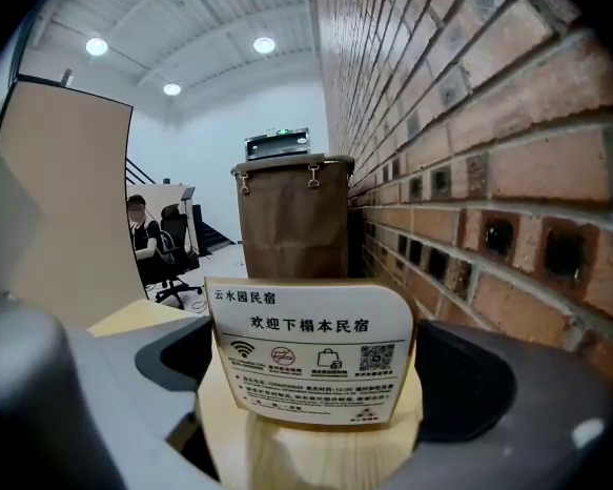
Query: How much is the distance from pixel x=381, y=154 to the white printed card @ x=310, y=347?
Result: 51.4 cm
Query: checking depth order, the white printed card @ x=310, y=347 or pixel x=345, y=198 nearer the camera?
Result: the white printed card @ x=310, y=347
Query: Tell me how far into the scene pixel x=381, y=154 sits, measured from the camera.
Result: 40.6 cm
